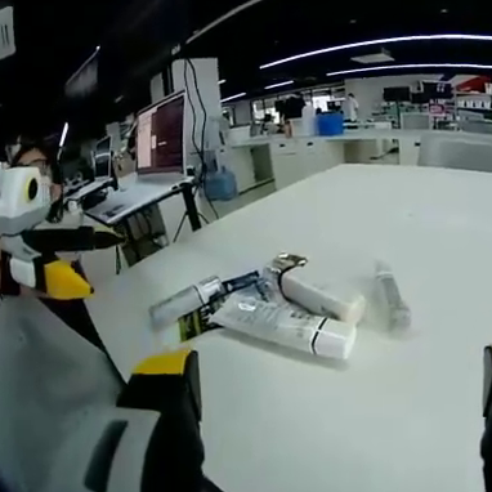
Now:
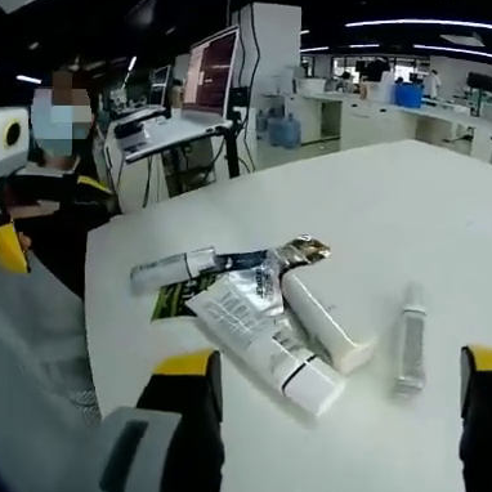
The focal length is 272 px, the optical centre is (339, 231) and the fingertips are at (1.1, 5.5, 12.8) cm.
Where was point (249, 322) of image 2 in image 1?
[269, 313]
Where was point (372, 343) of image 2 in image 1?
[362, 300]
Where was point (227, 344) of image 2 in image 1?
[255, 335]
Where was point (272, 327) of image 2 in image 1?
[287, 312]
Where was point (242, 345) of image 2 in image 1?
[271, 329]
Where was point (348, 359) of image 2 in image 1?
[351, 313]
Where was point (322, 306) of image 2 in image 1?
[317, 288]
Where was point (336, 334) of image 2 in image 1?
[335, 301]
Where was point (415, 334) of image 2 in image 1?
[391, 287]
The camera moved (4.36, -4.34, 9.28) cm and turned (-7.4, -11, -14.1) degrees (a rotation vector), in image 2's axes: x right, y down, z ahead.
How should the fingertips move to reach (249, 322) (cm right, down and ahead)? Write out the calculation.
In image 1: (269, 313)
Lens distortion: large, but it has little effect on this depth
Corrected for the turn = (269, 313) rotated by (7.4, 11, 14.1) degrees = (311, 262)
Shift in x = 311 − 249 = 62 px
Pixels from centre = 311 − 339 = -28 px
Depth = (focal length × move right − pixels from centre × move ahead) / shift = (272 × 4.36 − (-28) × 9.28) / 62 = (1185.92 − (-259.84)) / 62 = 1445.76 / 62 = 23.3 cm
Right of the camera ≈ -8.5 cm
Down from the camera ≈ 8.6 cm
Offset = (right, down, depth) − fingertips = (-8.5, 8.6, 23.3) − (1.1, 5.5, 12.8) = (-9.6, 3.1, 10.5) cm
Would closing now pinch that exact spot? no
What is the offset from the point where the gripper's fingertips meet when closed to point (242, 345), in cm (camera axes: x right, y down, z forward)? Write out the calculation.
In image 1: (271, 329)
Lens distortion: too large to triangulate
Depth ≈ 21.0 cm
Right of the camera ≈ -8.4 cm
Down from the camera ≈ 10.0 cm
Offset = (right, down, depth) − fingertips = (-8.4, 10.0, 21.0) − (1.1, 5.5, 12.8) = (-9.5, 4.5, 8.2) cm
Would closing now pinch that exact spot? no
